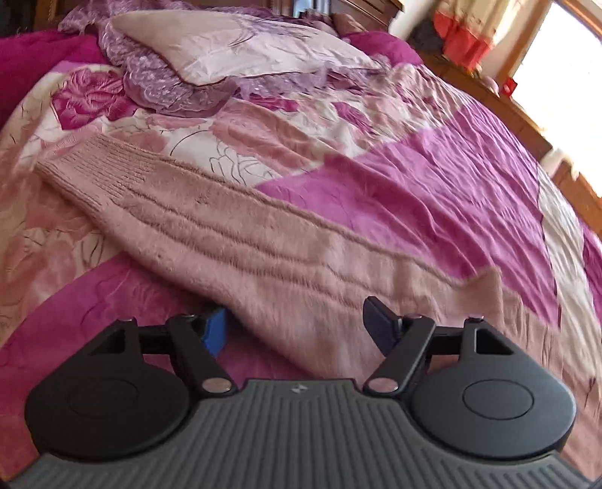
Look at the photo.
**What's the straight distance from the lilac satin pillow at (225,49) over to the spot at pixel (117,208)? (Unit: cm)**
My estimate is 31.7 cm.

**Which is more close to camera, the lilac satin pillow at (225,49) or the spot at pixel (179,127)?**
The spot at pixel (179,127) is closer.

**Between the spot at pixel (179,127) and the spot at pixel (346,164), how far is it? (Unit: cm)**
Looks like 17.7 cm.

**The spot at pixel (346,164) is how far from the camera? (Unit: cm)**
Around 29.8 cm.

**Distance of the spot at pixel (117,208) from the lens? (Unit: cm)**
About 14.9 cm.

**Now find how far the spot at pixel (432,64) is from the spot at pixel (190,324). (Unit: cm)**
My estimate is 247.4 cm.

**What is the direct line distance between the spot at pixel (315,64) and the spot at pixel (307,252)? (Unit: cm)**
Roughly 47.8 cm.

**Depth comparison between the spot at pixel (307,252) and the spot at pixel (190,324): which is farther?**
It's the spot at pixel (307,252).

